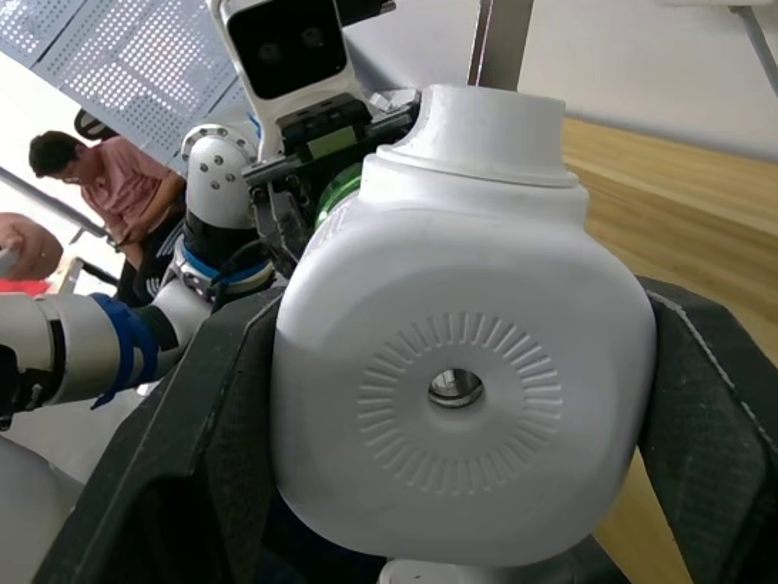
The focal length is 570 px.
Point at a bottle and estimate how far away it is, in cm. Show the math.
Pixel: (465, 342)
Edge pixels: (282, 305), (654, 347)
Size in the image = √((654 - 282)² + (347 - 305)²) = 374 px
Actual size ≈ 5.4 cm
Distance = focal length · actual size / size in the image = 570 · 5.4 / 374 = 8.2 cm
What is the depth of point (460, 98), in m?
0.080
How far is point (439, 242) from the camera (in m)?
0.077
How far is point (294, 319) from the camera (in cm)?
7.9
